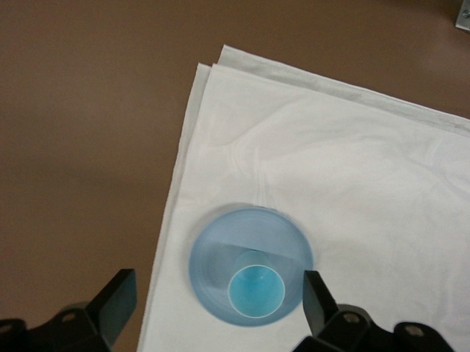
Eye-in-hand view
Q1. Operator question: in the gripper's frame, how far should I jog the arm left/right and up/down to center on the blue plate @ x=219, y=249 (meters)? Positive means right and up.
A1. (-0.018, -0.078)

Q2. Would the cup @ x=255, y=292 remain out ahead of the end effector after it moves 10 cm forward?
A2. yes

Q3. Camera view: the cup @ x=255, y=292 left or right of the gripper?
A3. right

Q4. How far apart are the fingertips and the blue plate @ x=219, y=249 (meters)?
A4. 0.302

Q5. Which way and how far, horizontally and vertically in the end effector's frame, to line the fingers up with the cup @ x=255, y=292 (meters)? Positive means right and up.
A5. (0.038, -0.134)

